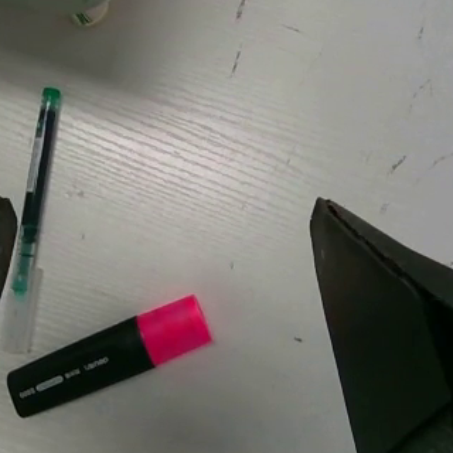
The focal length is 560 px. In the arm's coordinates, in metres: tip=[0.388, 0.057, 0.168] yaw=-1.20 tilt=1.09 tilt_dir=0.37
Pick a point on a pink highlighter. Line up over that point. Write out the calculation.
Pink highlighter: at (108, 357)
Spot straight below the gripper: (173, 239)
Gap right in the image ≈ -0.032 m
Gap up in the image ≈ -0.060 m
Image right, in the arm's axes = (cos(yaw), sin(yaw)) = (cos(-1.20), sin(-1.20)) = (0.362, -0.932)
Image up, in the arm's axes = (-sin(yaw), cos(yaw)) = (0.932, 0.362)
Move = gap right * image right + gap up * image up = -0.032 * (0.362, -0.932) + (-0.060) * (0.932, 0.362) = (-0.068, 0.008) m
Goal = tip + move = (0.388, 0.057) + (-0.068, 0.008) = (0.320, 0.065) m
Distance to move = sqrt((-0.068)^2 + 0.008^2) = 0.068 m
Lined up before the move (within 0.02 m)? 0.068 >= 0.02, so no
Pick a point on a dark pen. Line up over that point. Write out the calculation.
Dark pen: at (33, 211)
Spot straight below the gripper: (173, 239)
Gap right in the image ≈ -0.075 m
Gap up in the image ≈ 0.014 m
Image right, in the arm's axes = (cos(yaw), sin(yaw)) = (cos(-1.20), sin(-1.20)) = (0.362, -0.932)
Image up, in the arm's axes = (-sin(yaw), cos(yaw)) = (0.932, 0.362)
Move = gap right * image right + gap up * image up = -0.075 * (0.362, -0.932) + 0.014 * (0.932, 0.362) = (-0.014, 0.075) m
Goal = tip + move = (0.388, 0.057) + (-0.014, 0.075) = (0.374, 0.132) m
Distance to move = sqrt((-0.014)^2 + 0.075^2) = 0.076 m
Lined up before the move (within 0.02 m)? 0.076 >= 0.02, so no
